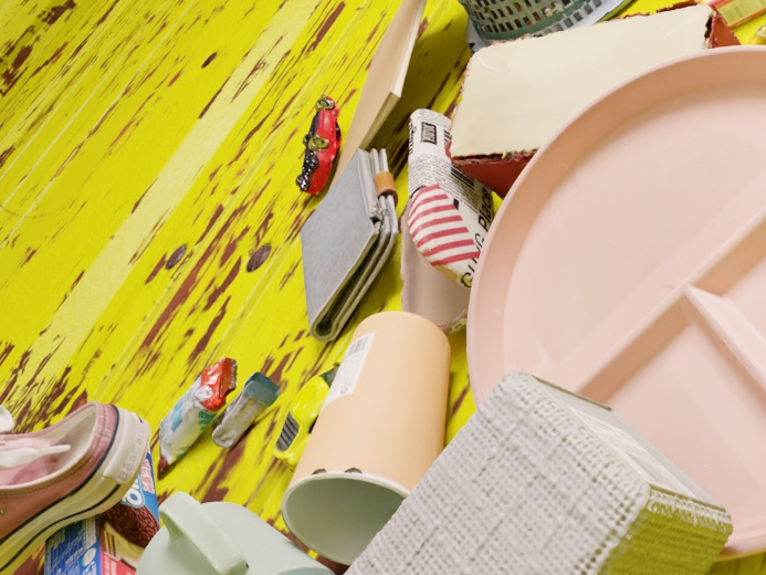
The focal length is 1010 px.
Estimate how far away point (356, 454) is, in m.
0.505
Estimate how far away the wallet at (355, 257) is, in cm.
73.6
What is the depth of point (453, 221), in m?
0.601
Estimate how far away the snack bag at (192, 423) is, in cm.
73.2
